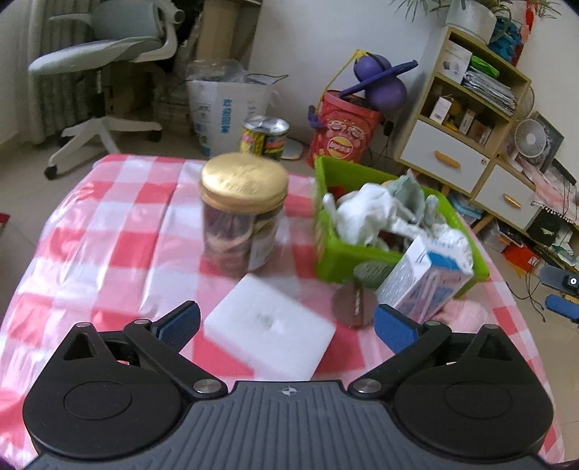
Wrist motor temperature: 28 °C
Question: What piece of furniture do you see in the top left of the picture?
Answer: An office chair

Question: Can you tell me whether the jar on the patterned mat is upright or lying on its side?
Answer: Upright

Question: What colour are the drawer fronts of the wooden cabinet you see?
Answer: White

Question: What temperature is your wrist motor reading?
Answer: 28 °C

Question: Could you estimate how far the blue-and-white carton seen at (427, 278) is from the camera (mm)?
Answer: 225

